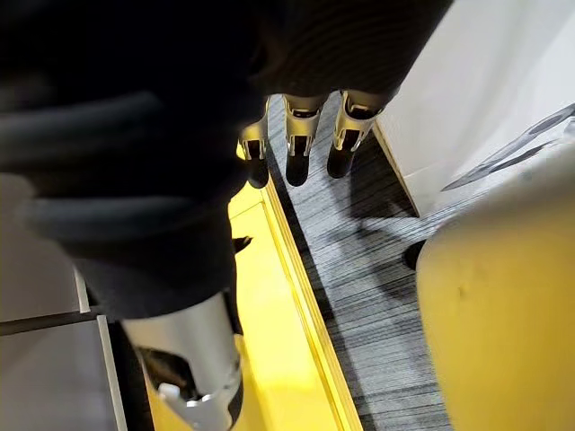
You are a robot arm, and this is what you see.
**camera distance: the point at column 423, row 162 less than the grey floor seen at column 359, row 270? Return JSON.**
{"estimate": true}

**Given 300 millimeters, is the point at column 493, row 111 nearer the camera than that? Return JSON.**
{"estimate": true}

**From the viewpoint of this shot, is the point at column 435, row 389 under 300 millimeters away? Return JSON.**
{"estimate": false}

